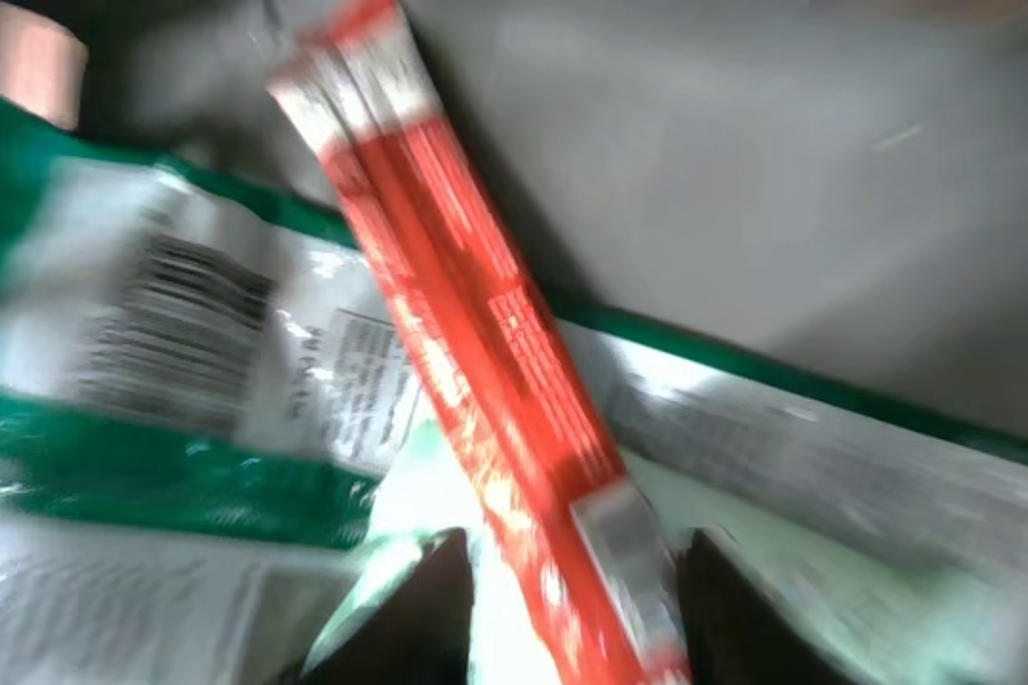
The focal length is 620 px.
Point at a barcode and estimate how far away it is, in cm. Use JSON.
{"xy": [160, 373], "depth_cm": 12.5}
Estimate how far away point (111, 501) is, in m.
0.119
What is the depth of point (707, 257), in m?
0.140
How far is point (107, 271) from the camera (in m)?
0.121
